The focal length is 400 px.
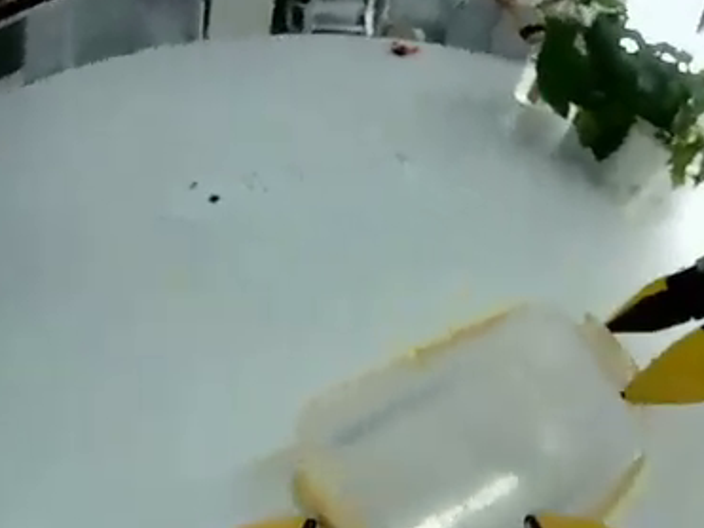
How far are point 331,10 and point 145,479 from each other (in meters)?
2.883

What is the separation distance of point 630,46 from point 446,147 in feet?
1.057

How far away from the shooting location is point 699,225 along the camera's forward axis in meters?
0.579

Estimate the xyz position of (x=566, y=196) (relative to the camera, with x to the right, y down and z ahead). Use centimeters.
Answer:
(27.7, -9.9, 47.7)

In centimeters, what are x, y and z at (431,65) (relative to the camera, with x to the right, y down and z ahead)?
(15.6, -45.0, 81.4)

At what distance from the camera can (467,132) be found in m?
0.551

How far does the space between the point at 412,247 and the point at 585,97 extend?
1.308 ft

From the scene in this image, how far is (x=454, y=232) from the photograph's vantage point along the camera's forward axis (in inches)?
14.34

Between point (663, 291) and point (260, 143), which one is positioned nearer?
point (663, 291)

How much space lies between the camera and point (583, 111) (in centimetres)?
50.6

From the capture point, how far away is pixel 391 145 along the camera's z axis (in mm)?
472

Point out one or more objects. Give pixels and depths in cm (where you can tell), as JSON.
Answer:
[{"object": "clear plastic container", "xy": [469, 445]}, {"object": "white table", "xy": [90, 312], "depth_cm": 24.4}, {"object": "potted plant", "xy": [621, 75], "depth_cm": 41.7}]

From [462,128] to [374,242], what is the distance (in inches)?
12.57

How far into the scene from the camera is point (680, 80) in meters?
0.395

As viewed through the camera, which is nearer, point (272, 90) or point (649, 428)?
point (649, 428)

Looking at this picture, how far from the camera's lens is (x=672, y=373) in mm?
129

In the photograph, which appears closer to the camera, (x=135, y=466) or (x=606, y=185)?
(x=135, y=466)

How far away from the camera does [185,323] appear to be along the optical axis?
0.823 feet
